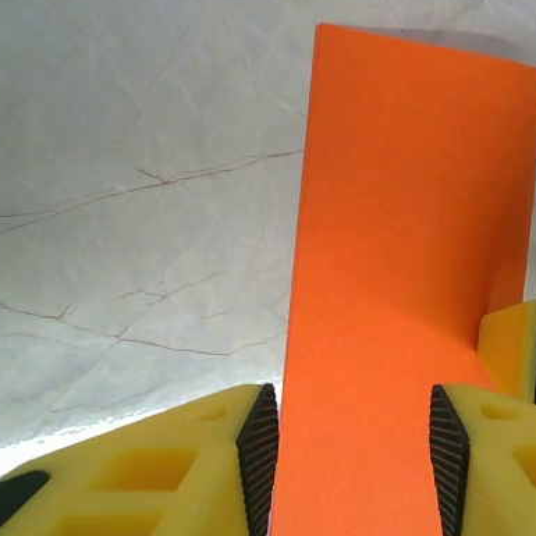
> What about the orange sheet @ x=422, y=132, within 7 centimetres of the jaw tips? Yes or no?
no
